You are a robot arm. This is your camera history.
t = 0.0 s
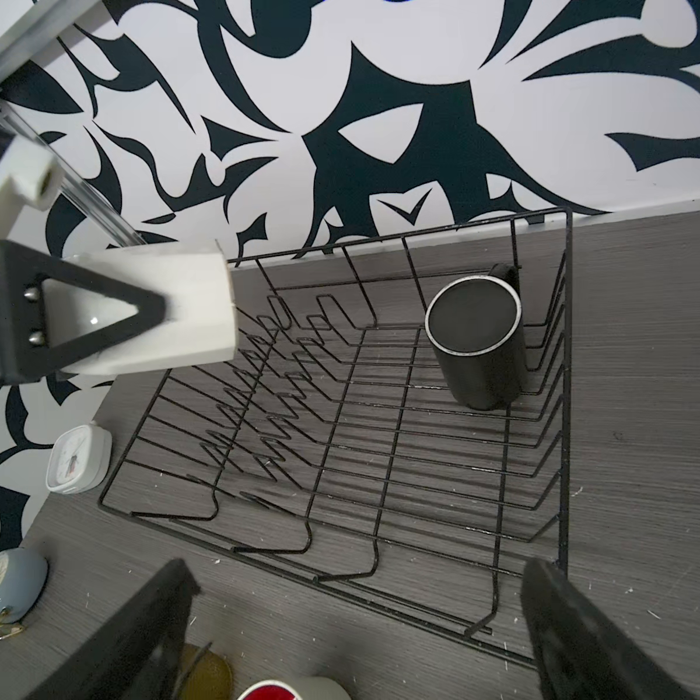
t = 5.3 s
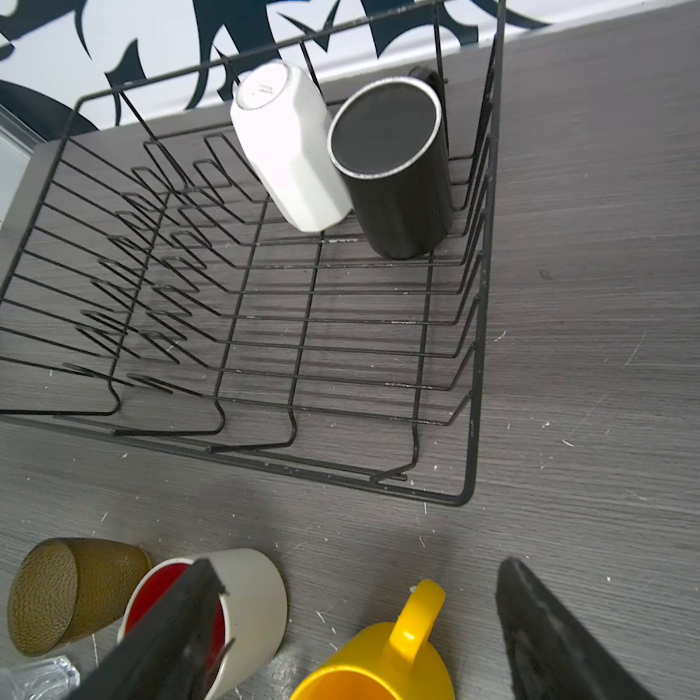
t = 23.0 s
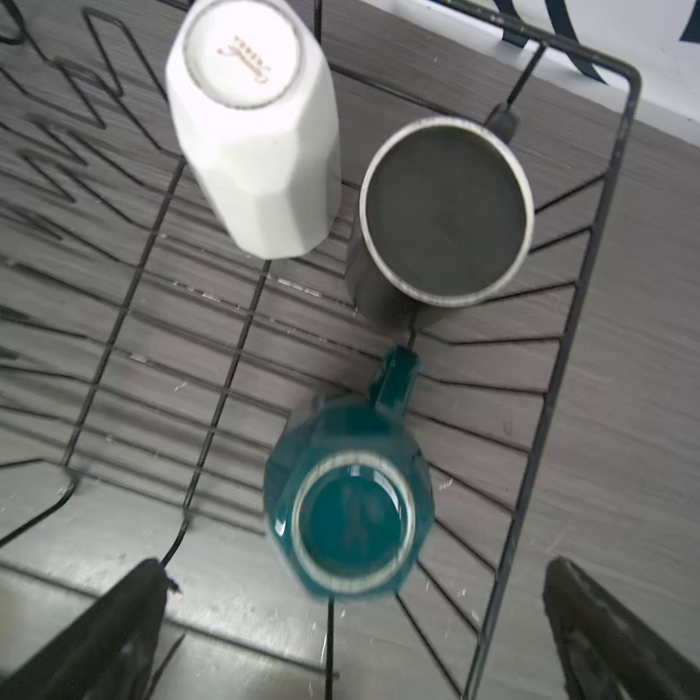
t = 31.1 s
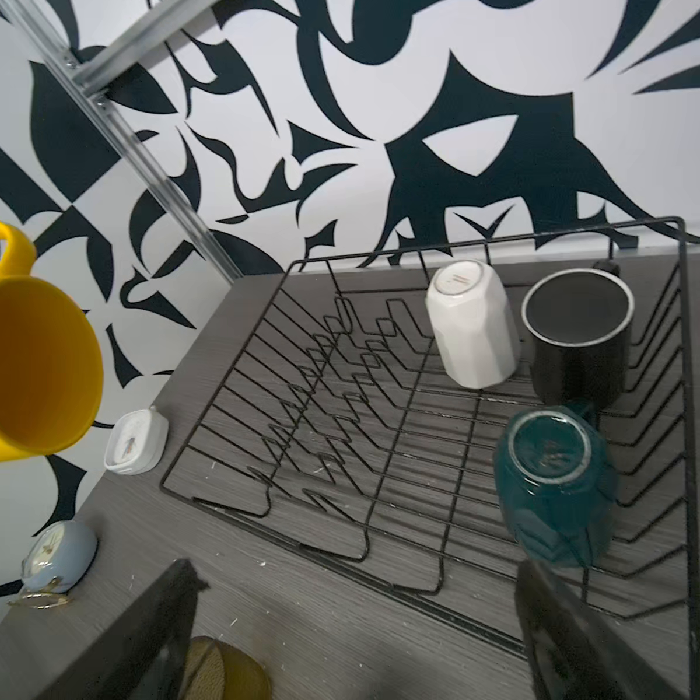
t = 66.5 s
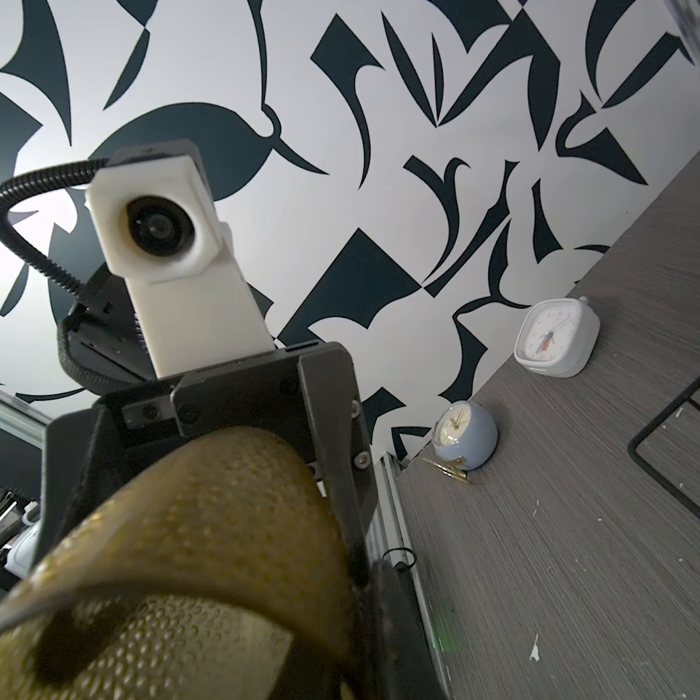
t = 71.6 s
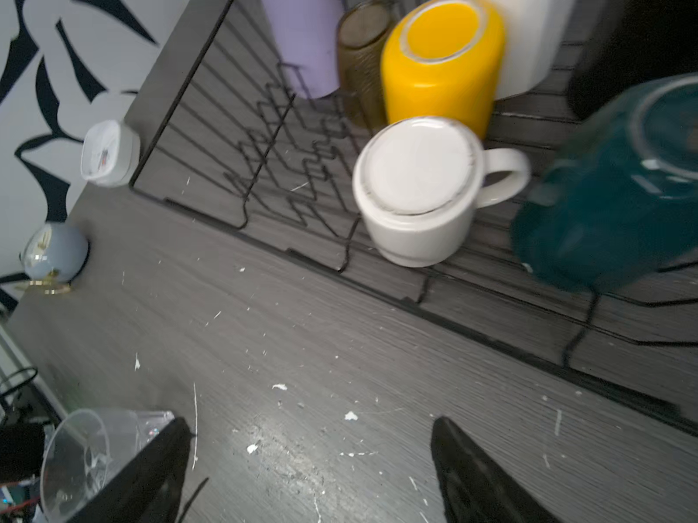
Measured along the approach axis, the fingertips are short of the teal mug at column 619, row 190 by 0.068 m.
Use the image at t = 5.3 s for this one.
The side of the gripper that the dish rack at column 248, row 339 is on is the left.
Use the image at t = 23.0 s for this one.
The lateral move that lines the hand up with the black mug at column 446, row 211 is 0.042 m to the right.
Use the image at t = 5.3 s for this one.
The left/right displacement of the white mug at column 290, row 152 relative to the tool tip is 0.049 m to the left.
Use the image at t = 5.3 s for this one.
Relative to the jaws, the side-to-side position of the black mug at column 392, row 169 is 0.026 m to the right.
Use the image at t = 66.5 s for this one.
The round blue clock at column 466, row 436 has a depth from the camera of 0.514 m.
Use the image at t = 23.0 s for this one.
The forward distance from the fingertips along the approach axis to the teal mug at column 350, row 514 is 0.045 m.
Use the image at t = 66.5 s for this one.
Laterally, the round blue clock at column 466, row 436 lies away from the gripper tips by 0.146 m to the right.
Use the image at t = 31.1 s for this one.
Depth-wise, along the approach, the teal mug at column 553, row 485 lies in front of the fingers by 0.113 m.
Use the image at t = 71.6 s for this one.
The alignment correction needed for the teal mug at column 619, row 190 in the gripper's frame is 0.140 m to the right and 0.056 m up.
